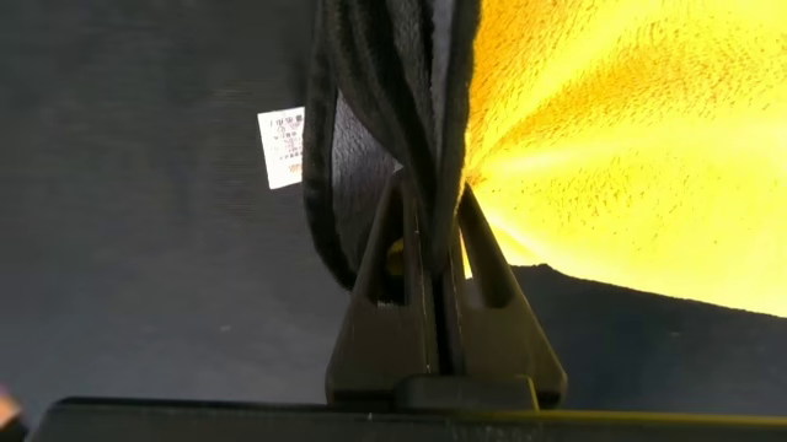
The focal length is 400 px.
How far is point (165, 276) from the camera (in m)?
0.188
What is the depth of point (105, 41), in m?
0.138
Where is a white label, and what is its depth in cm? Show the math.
Pixel: (279, 122)
Endpoints: (280, 111), (291, 183)
Size in pixels = √((291 − 280)² + (183 − 111)²) = 73 px
Physical size ≈ 2.8 cm
Depth = focal length × physical size ÷ size in pixels = 400 × 2.8 ÷ 73 = 15.3 cm
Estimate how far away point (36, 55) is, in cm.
14.3
